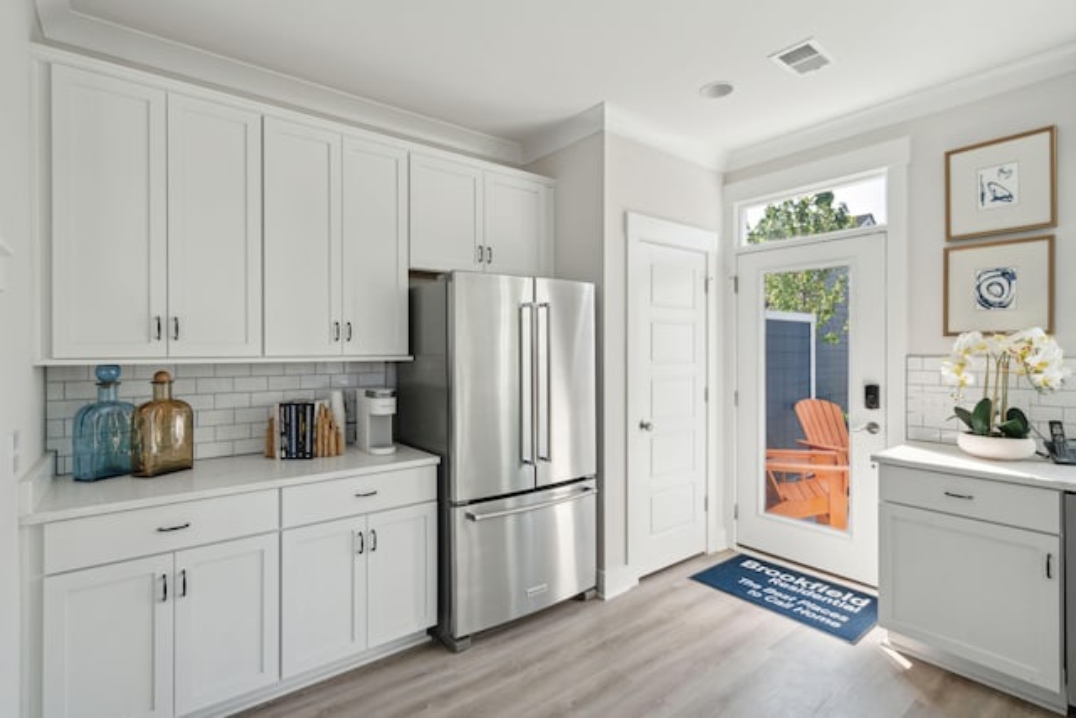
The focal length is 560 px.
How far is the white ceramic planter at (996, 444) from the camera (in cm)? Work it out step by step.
Edge pixels: (956, 444), (1036, 450)
True size ≈ 34.8 cm
Size in the image = √((1036 - 956)² + (450 - 444)²) = 80 px
Distance = focal length · true size / size in the image = 560 · 34.8 / 80 = 243.6 cm
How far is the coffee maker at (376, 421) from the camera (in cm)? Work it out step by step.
Edge pixels: (376, 388), (376, 454)
True size ≈ 32.6 cm
Size in the image = 454 - 388 = 66 px
Distance = focal length · true size / size in the image = 560 · 32.6 / 66 = 276.6 cm
